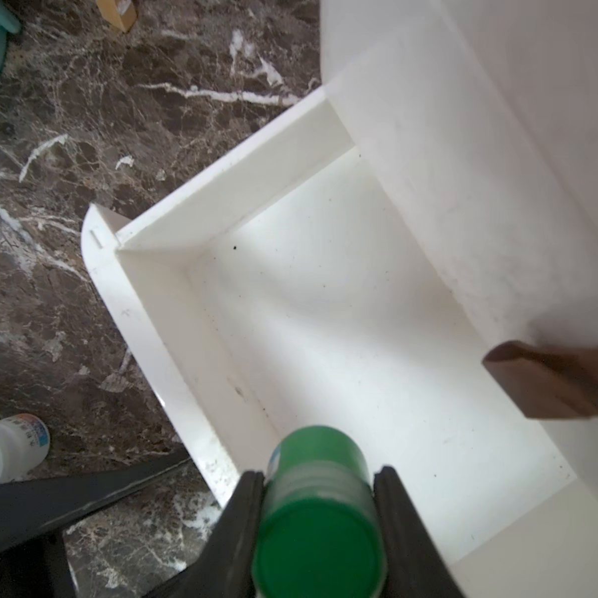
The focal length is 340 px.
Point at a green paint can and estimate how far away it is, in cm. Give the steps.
Position in the image: (318, 555)
Opposite edges: (262, 512), (375, 512)
Span in pixels = 375 - 262 = 113 px
Physical span: about 2.5 cm
Distance from the camera = focal length * physical span / span in pixels = 340 * 2.5 / 113 = 7.5 cm
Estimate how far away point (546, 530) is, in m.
0.187
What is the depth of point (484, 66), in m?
0.060
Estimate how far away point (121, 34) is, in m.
0.218
